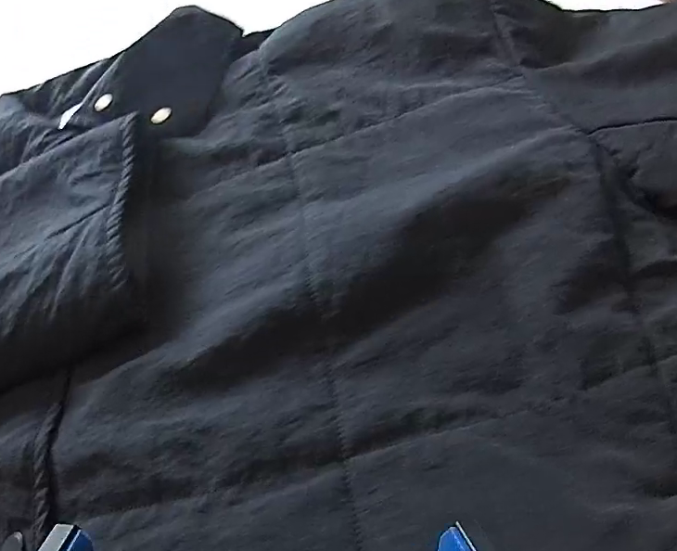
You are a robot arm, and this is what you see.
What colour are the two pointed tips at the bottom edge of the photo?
They are mainly blue.
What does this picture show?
It shows a close-up of a dark quilted garment, probably a jacket, lying on a white surface.
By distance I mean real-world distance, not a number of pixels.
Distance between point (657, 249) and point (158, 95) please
11.8 in.
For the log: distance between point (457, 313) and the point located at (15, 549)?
7.3 in.
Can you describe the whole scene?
A dark garment with stitched quilting lines fills most of the view, with a folded part on the left and a tab bearing two round metal fasteners near the top left. A bright white background shows along the top edge. Two blue tips, likely the gripper's fingers, poke in at the bottom.
